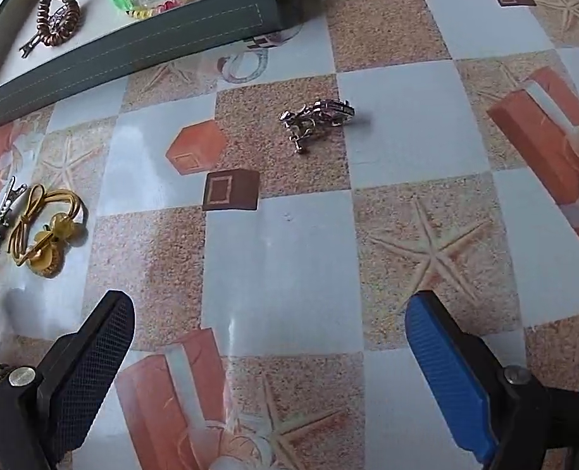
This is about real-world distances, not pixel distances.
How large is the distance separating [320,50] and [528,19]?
12.7cm

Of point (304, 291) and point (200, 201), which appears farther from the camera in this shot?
point (200, 201)

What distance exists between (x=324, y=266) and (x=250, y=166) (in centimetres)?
5.8

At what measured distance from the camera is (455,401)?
84 millimetres

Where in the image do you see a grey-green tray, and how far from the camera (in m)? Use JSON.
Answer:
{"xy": [126, 58], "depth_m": 0.202}

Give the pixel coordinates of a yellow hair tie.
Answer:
(47, 236)

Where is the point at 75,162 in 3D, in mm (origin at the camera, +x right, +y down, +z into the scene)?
(-124, -40, 199)

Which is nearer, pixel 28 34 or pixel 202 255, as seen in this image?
pixel 202 255

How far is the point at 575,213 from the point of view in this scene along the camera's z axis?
0.131 metres

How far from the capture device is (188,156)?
18.2 cm

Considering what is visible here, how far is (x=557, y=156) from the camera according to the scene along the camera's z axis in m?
0.141

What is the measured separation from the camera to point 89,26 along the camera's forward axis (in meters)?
0.246

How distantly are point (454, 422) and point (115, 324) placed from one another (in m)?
0.094

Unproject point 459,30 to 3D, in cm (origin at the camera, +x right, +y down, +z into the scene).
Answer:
(9.5, -10.8, 17.6)

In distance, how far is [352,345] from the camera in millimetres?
138

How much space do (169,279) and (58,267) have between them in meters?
0.069

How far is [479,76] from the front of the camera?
0.164 m

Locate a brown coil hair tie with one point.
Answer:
(61, 14)

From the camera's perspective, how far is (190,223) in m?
0.169

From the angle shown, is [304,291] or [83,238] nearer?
[304,291]
